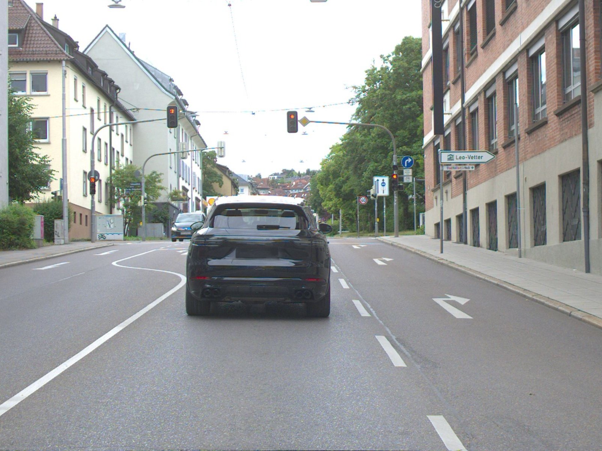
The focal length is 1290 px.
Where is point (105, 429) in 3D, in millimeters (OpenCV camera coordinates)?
(-1346, 1397, 8887)

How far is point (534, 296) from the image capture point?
75.7ft

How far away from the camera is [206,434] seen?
864cm

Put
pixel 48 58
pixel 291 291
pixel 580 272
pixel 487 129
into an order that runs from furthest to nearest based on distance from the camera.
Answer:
pixel 48 58 > pixel 487 129 > pixel 580 272 > pixel 291 291

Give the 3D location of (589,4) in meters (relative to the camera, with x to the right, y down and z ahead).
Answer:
(6.41, -4.89, 28.69)

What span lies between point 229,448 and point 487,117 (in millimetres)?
38919

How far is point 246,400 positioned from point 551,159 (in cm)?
2400

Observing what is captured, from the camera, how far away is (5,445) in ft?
27.2

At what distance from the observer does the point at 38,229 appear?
49995mm

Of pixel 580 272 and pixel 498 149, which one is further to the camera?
pixel 498 149

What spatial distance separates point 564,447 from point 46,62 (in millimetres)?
74091

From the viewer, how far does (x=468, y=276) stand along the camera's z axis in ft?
99.5

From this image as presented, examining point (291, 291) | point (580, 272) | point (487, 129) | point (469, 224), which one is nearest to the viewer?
point (291, 291)

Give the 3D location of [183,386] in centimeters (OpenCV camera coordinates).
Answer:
(-101, 137, 1106)

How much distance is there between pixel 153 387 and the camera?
11.0 m

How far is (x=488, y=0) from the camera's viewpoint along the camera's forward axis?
4364cm

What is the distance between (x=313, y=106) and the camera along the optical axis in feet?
202

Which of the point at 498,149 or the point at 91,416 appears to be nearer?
the point at 91,416

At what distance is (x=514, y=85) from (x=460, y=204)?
14168 millimetres

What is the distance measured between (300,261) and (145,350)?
3.42m

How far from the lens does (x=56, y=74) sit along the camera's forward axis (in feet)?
262

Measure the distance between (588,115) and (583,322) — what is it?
1121cm

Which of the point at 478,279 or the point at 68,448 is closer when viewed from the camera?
the point at 68,448
